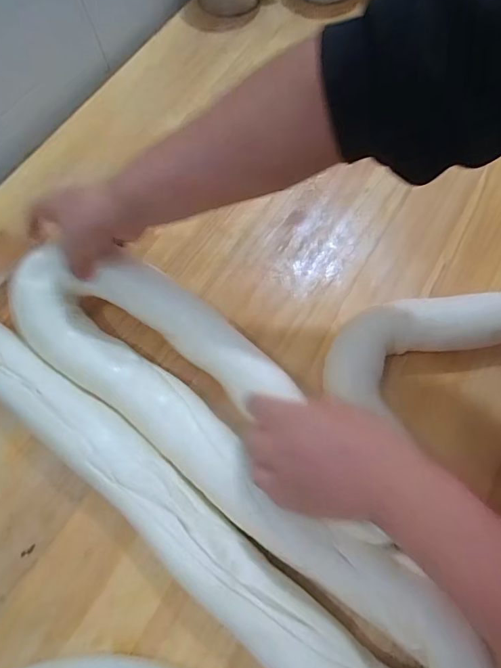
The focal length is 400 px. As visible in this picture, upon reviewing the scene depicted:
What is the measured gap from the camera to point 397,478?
0.267 metres

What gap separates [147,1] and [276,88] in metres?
0.606

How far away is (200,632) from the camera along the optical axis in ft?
1.202

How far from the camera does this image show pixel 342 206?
1.736 feet

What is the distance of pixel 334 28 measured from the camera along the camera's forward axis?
0.269m

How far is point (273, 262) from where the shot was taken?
19.75 inches

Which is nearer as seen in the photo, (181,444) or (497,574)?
(497,574)

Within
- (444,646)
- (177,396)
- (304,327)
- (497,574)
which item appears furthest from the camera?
(304,327)

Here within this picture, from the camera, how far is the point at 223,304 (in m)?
0.477

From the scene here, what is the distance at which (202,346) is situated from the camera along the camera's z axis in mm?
409

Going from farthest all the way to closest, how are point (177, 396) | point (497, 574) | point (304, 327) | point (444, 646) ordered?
point (304, 327), point (177, 396), point (444, 646), point (497, 574)

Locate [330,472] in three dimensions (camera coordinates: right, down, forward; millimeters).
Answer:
(56, 95, 273)

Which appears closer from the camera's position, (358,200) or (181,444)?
(181,444)

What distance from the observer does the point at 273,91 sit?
290 mm

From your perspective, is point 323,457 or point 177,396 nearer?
point 323,457

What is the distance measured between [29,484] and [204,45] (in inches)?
26.41

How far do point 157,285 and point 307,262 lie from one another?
0.615 feet

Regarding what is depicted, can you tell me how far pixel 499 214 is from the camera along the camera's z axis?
50.2 cm

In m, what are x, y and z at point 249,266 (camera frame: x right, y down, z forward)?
(0.001, -0.085, 0.501)

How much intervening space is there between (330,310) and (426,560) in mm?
285

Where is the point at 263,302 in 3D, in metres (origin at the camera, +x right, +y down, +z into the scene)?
(0.017, -0.038, 0.479)

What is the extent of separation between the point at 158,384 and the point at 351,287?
0.255 m

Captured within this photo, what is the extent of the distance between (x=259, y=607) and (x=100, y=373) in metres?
0.253
